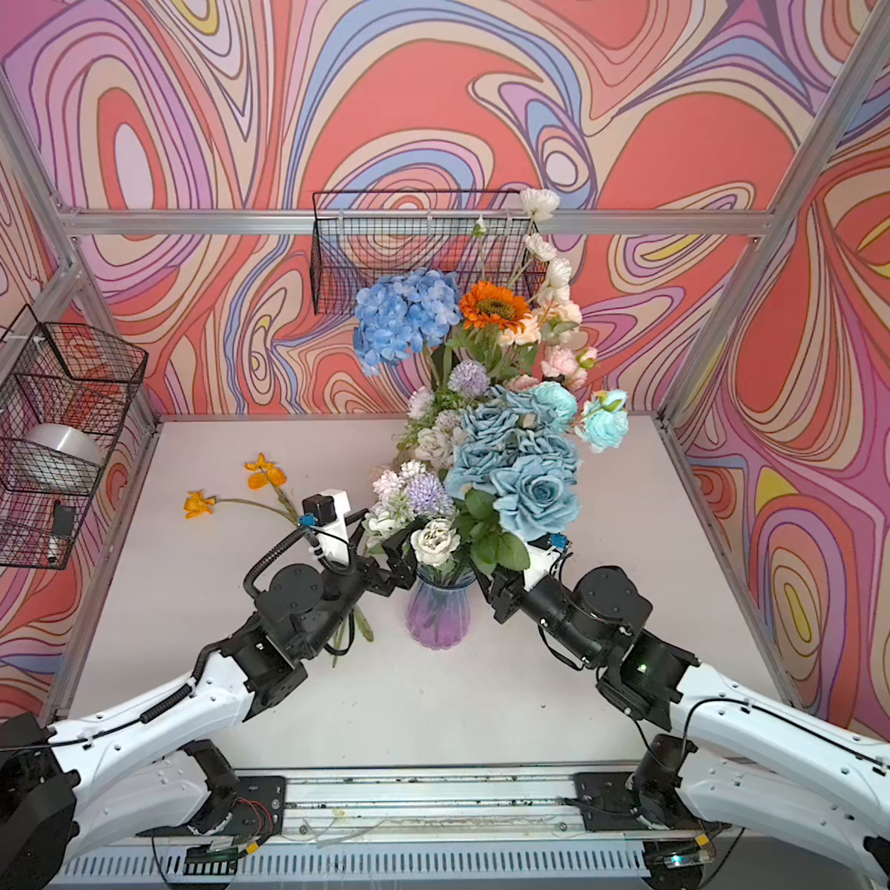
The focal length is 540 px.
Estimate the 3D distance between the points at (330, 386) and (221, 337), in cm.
25.2
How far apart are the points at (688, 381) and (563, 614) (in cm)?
82.4
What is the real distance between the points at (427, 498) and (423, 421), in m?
0.22
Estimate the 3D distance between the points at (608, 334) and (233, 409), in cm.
84.3
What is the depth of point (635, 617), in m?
0.55
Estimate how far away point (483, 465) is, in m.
0.62
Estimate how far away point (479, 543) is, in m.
0.66
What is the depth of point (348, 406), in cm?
126.1
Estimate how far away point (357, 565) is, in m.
0.65
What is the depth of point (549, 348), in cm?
83.3
